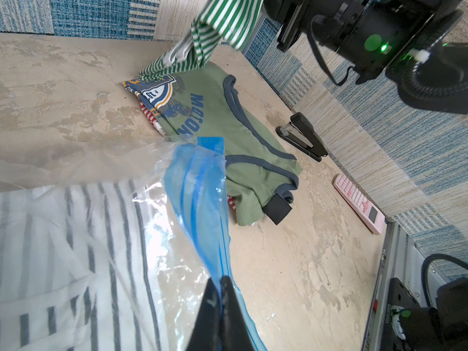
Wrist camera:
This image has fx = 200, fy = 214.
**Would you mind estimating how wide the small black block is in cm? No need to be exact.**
4

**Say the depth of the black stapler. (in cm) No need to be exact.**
52

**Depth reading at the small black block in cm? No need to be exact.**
34

